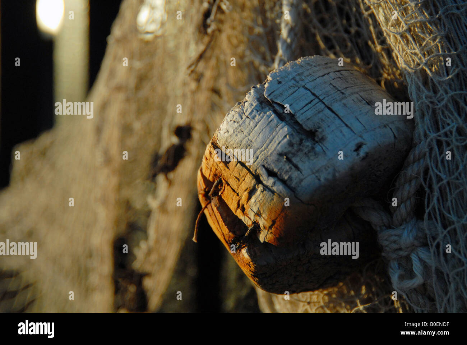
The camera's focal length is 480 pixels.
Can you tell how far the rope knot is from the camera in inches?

8.3

